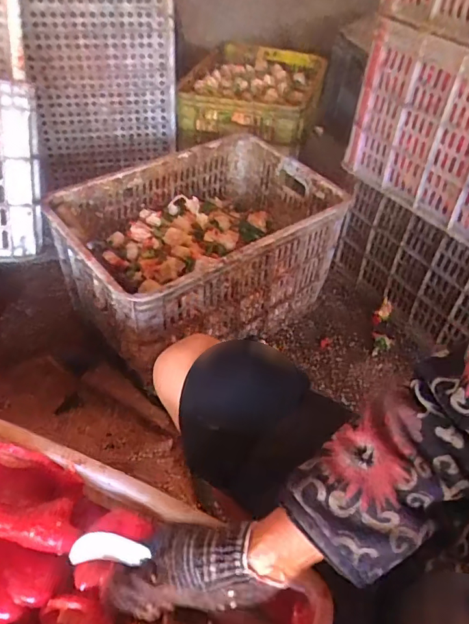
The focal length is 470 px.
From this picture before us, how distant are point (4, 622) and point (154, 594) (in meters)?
0.169

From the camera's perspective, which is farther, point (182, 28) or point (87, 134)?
point (182, 28)

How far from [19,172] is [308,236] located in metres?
0.525

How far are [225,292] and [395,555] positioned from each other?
57.0 cm

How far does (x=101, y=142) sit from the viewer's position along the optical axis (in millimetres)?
1196

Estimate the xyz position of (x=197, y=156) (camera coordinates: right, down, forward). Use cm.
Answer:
(-8.1, -34.4, 104.0)

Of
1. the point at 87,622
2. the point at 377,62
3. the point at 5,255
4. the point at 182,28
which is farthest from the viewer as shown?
the point at 182,28

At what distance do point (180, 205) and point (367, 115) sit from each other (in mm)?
446

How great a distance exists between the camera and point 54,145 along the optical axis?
117.7 centimetres

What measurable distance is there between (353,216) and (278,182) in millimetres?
197

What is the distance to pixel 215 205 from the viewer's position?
1125 mm

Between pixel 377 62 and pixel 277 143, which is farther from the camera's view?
pixel 277 143

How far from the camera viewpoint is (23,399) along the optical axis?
1.024m

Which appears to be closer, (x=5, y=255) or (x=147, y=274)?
(x=5, y=255)

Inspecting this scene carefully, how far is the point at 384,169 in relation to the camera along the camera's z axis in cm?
94.0

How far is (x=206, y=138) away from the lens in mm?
1315

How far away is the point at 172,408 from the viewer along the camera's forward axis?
1.765ft

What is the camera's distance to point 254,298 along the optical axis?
3.062ft

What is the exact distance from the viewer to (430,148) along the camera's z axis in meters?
0.825

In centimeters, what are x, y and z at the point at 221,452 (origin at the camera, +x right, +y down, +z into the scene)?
(-1.4, 14.6, 48.7)

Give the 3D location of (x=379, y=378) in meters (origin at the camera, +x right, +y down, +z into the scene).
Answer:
(0.308, 0.142, 1.002)

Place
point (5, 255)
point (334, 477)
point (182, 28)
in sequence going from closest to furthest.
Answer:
point (334, 477) < point (5, 255) < point (182, 28)

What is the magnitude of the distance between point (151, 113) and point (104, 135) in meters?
0.131
